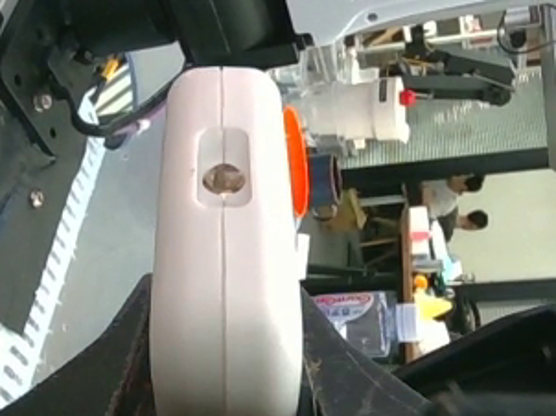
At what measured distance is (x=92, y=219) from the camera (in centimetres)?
46.3

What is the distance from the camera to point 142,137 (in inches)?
21.81

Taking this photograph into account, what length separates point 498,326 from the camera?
176 mm

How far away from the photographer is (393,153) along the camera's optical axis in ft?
14.73

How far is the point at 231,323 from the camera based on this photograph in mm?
77

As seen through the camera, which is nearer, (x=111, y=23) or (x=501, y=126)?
(x=111, y=23)

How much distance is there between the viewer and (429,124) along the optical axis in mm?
5237

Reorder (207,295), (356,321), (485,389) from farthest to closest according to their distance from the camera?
(356,321)
(485,389)
(207,295)

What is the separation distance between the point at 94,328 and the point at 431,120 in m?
5.00

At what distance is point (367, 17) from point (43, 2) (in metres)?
0.18

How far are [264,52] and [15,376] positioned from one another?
0.22 meters

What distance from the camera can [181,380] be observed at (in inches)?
3.01

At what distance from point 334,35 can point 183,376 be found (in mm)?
340

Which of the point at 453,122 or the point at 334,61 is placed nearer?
the point at 334,61

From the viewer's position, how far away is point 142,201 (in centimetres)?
54.3

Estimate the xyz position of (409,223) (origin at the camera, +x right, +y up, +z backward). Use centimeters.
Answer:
(55.3, -6.6, -309.1)

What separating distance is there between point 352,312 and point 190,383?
56.2 cm

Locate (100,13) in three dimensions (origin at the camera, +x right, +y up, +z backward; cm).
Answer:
(-10.4, 11.4, -41.7)

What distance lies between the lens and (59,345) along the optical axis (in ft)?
1.34

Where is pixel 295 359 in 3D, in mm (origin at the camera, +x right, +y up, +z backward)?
(2, -17, -79)

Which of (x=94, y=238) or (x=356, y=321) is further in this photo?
(x=356, y=321)

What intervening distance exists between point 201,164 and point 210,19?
12.43 inches

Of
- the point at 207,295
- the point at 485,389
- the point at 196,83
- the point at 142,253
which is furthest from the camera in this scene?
the point at 142,253
